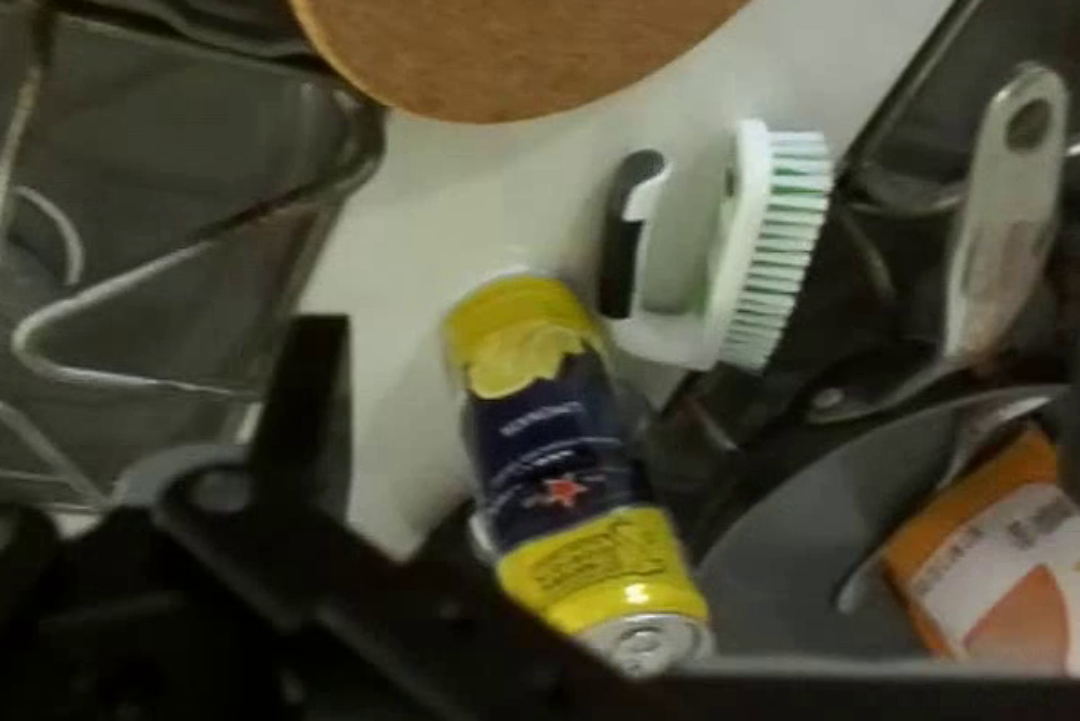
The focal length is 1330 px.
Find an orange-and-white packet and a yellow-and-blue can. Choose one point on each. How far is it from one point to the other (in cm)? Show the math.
Orange-and-white packet: at (1046, 572), depth ≈ 49.6 cm
Yellow-and-blue can: at (570, 465), depth ≈ 40.3 cm
Offset in the image plane ≈ 19.3 cm
Depth offset = 49.6 − 40.3 = 9.3 cm
Total distance = √(offset in the image plane² + depth offset²) = √(19.3² + 9.3²) = 21.4 cm
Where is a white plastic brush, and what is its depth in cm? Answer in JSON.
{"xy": [765, 256], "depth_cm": 43.6}
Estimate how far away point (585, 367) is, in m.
0.435
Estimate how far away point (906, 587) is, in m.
0.540
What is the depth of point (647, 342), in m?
0.479
